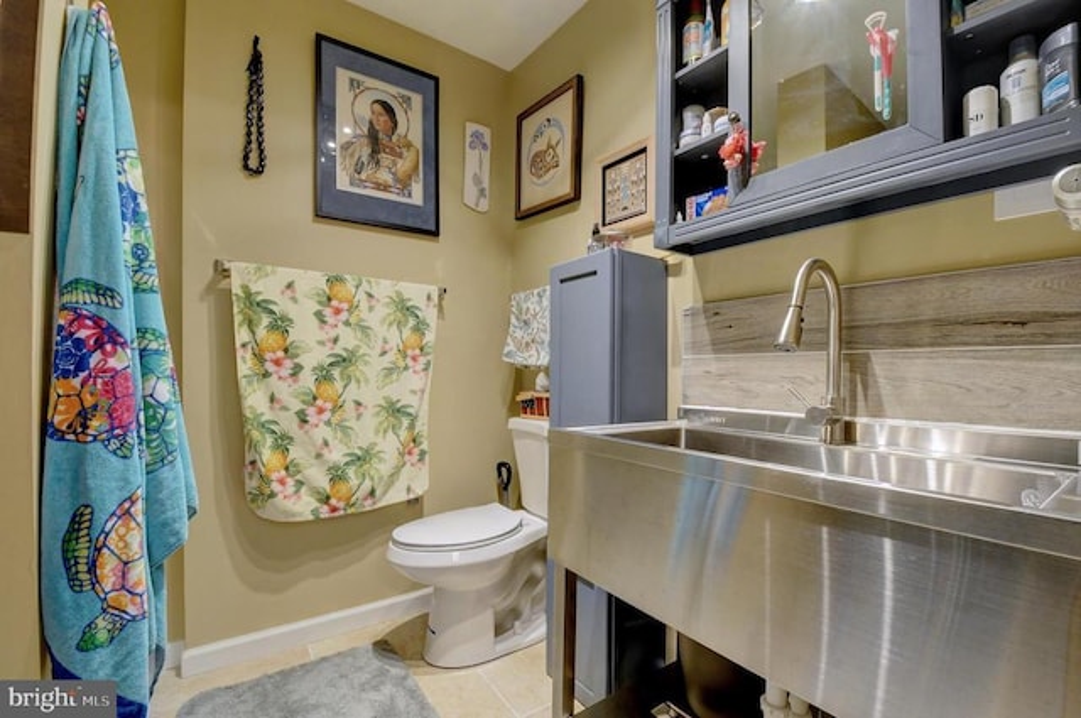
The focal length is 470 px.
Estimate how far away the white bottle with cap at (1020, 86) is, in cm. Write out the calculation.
Endpoints: (1017, 37), (1020, 122)
Real size ≈ 14.2 cm
Apparent size = √((1020 − 1017)² + (122 − 37)²) = 85 px
Distance from the camera = focal length × real size ÷ apparent size = 470 × 14.2 ÷ 85 = 78.5 cm
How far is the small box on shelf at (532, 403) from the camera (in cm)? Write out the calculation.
Endpoints: (516, 405), (549, 405)
Real size ≈ 13.5 cm
Apparent size = 549 − 516 = 33 px
Distance from the camera = focal length × real size ÷ apparent size = 470 × 13.5 ÷ 33 = 192.3 cm
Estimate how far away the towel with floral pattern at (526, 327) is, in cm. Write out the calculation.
Endpoints: (529, 289), (529, 367)
Real size ≈ 33.6 cm
Apparent size = 367 − 289 = 78 px
Distance from the camera = focal length × real size ÷ apparent size = 470 × 33.6 ÷ 78 = 202.5 cm
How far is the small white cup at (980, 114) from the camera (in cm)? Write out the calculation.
Endpoints: (981, 85), (981, 134)
Real size ≈ 8.3 cm
Apparent size = 134 − 85 = 49 px
Distance from the camera = focal length × real size ÷ apparent size = 470 × 8.3 ÷ 49 = 79.6 cm
